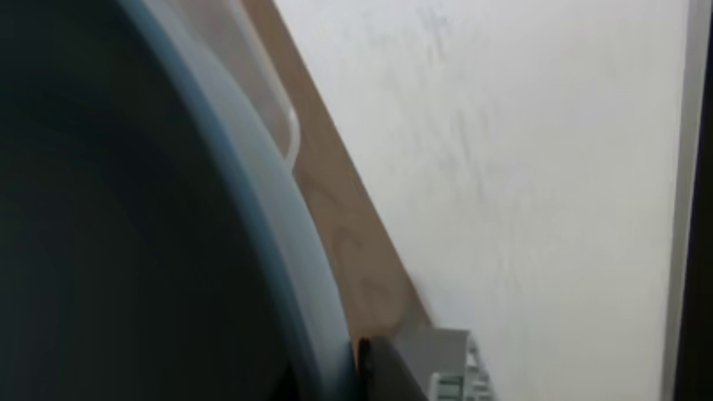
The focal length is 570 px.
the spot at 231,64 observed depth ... 32.1 cm.
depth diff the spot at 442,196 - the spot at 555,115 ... 12.8 cm.
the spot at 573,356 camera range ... 99.3 cm.
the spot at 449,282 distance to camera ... 87.8 cm.
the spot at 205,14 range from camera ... 29.9 cm.
